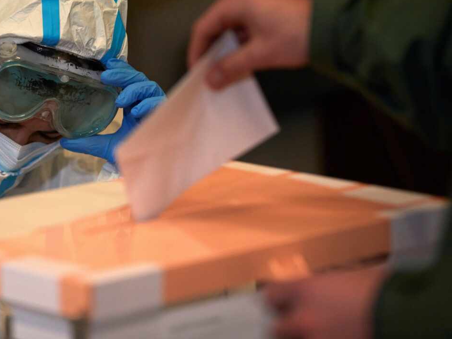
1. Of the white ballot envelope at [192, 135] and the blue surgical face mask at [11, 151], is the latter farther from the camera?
yep
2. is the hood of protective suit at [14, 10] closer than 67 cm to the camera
nope
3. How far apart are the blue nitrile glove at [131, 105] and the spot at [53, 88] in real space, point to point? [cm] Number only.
11.3
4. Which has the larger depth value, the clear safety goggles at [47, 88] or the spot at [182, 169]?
clear safety goggles at [47, 88]
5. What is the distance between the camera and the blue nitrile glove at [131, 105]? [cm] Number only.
163.6
